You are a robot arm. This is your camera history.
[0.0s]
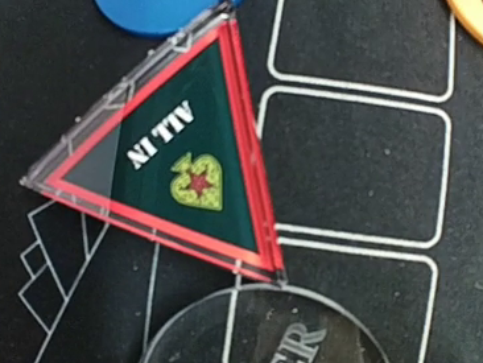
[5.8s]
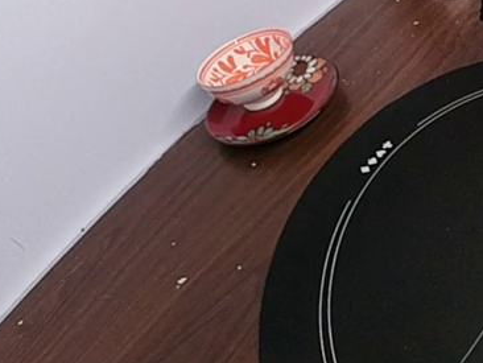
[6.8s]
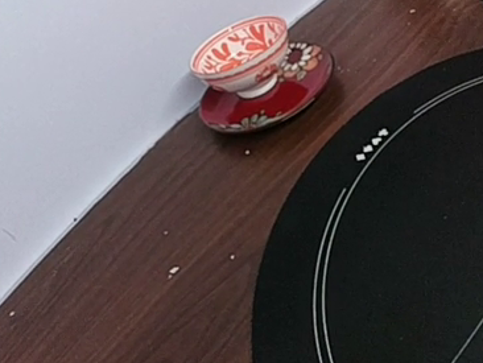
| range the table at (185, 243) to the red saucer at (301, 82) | 8.5 in |
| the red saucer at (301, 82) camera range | 18.6 in |
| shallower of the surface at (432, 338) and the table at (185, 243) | The surface at (432, 338) |
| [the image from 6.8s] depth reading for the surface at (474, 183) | 11.5 in |
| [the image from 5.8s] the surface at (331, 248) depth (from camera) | 12.8 in |
